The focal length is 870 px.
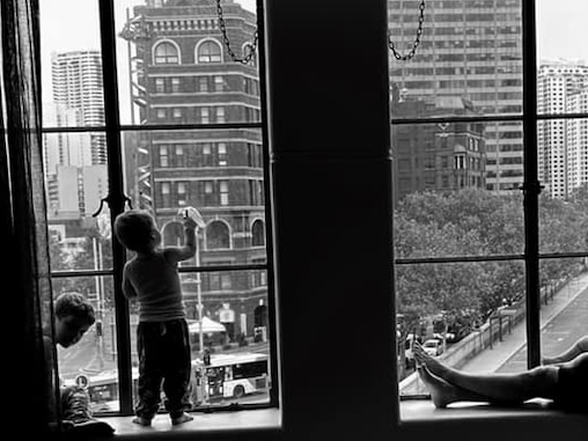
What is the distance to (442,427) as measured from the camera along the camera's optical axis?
3863 mm

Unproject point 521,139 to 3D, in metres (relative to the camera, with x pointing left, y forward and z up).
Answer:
(-1.08, 4.11, 0.38)

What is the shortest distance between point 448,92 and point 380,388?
1409mm

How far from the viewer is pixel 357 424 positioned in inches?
151

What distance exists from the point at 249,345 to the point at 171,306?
1.50 feet

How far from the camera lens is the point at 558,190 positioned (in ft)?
13.5

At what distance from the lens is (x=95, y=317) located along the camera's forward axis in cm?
402

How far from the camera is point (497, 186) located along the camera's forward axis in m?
4.12

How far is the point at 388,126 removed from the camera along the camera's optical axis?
3.80 m

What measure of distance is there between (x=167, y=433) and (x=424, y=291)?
52.5 inches

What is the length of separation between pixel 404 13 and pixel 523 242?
122 cm

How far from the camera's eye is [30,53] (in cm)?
363

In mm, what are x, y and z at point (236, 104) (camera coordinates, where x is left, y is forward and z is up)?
(267, 4060, 539)

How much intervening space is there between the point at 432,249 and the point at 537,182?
1.94 feet

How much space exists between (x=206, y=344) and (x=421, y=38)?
174 cm

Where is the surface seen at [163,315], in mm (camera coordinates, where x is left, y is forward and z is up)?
(567, 3844, -413)

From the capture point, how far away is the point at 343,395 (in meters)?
3.83

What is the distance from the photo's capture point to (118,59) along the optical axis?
4019mm
